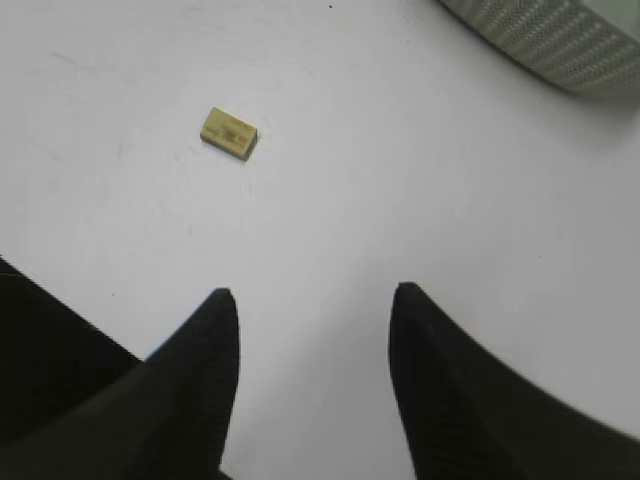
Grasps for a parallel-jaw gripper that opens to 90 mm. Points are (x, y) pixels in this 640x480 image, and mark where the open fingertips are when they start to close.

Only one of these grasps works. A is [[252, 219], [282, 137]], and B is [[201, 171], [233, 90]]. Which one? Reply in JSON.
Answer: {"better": "B", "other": "misses"}

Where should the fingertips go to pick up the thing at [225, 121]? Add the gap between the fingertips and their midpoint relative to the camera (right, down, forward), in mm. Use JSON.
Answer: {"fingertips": [[214, 164], [245, 108]], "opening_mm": 43, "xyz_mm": [-60, -56, 322]}

